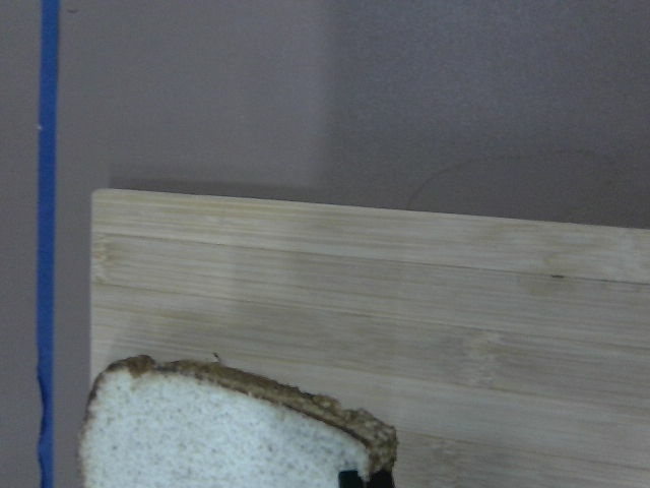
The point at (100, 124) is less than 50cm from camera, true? Yes.
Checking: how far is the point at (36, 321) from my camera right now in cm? Approx. 24.1cm.
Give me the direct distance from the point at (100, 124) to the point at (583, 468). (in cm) Approx. 25.3cm.
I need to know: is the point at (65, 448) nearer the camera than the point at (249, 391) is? No.
